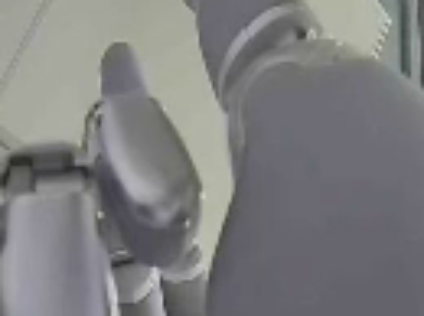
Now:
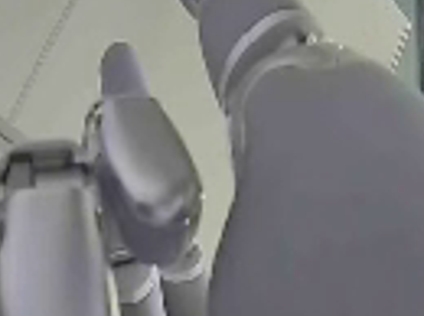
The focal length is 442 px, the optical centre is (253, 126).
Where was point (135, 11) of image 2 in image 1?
[115, 2]
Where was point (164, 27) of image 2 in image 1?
[144, 19]
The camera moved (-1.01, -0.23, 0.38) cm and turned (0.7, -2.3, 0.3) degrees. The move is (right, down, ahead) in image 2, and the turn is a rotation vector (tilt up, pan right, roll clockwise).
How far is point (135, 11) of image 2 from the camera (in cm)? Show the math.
Match in image 1: (115, 2)
Lens distortion: too large to triangulate
Depth: about 121.1 cm
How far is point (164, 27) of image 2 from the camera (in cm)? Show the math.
Match in image 1: (144, 19)
Lens distortion: too large to triangulate
Depth: about 124.1 cm
